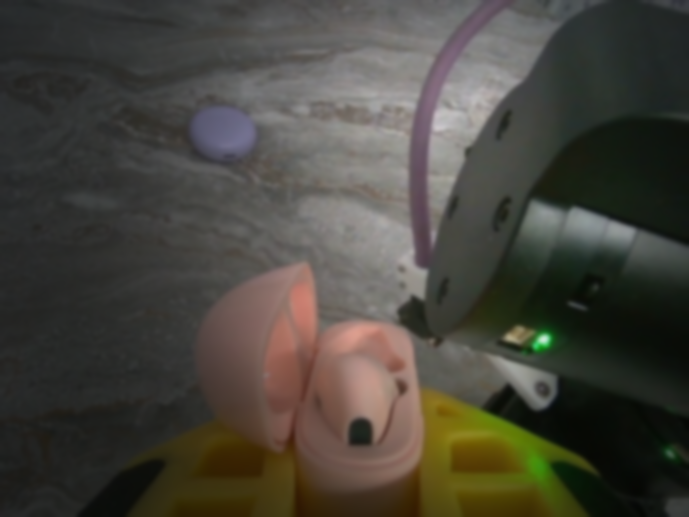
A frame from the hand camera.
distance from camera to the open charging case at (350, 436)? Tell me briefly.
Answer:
It's roughly 6.1 cm from the lens.
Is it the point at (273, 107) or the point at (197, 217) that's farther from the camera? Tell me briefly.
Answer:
Farther: the point at (273, 107)
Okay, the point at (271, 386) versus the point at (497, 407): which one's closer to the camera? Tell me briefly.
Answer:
That would be the point at (271, 386).
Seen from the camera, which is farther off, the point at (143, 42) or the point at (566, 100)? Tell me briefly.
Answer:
The point at (143, 42).
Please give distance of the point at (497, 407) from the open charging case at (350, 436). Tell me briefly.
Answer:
approx 13.1 cm
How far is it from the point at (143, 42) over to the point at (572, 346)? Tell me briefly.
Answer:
Just about 43.1 cm.
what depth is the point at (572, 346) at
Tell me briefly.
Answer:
Roughly 7.8 cm from the viewpoint.
